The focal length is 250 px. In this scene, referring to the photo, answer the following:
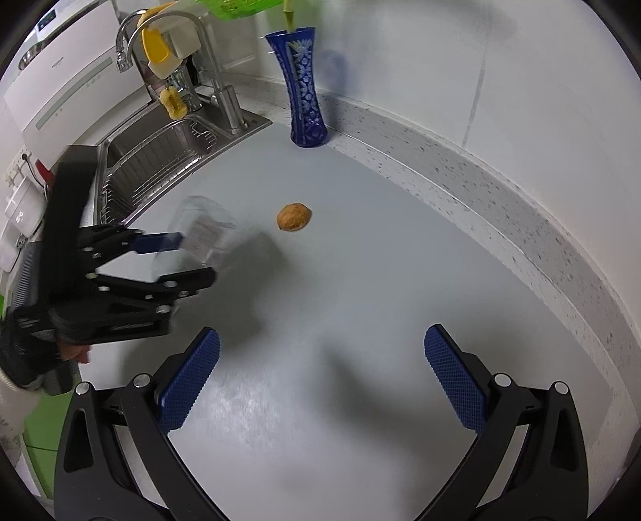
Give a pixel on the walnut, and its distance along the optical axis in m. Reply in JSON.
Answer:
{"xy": [295, 217], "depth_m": 0.255}

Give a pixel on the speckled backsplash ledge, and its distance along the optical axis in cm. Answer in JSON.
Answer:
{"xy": [481, 168], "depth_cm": 20.4}

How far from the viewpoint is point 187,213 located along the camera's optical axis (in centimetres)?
18.5

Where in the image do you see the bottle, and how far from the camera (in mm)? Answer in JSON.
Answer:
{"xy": [204, 231], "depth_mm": 182}

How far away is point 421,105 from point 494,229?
163mm

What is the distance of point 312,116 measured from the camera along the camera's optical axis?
0.296 m

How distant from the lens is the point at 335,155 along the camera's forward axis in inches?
12.53

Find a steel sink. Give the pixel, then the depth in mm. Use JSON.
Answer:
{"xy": [160, 160], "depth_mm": 545}

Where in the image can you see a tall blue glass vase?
[307, 100]

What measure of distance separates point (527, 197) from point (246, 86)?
22.77 inches

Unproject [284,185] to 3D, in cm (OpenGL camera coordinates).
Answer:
(-4.6, 9.3, -29.9)

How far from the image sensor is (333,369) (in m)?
0.189

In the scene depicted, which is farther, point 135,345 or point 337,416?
point 135,345

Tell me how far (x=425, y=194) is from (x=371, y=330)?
6.81 inches

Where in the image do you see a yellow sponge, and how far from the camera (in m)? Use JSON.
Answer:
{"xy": [174, 102], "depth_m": 0.418}

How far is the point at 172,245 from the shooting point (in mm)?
188

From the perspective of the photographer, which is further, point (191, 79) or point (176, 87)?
point (191, 79)

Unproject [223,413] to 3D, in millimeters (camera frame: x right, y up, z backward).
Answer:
(-86, -136, -175)

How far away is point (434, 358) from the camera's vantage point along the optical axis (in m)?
0.097

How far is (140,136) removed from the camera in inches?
27.42

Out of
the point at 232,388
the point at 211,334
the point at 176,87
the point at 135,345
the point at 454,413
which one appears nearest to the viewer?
the point at 211,334

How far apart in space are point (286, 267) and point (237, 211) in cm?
10.6

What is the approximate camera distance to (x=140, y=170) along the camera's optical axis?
519 millimetres
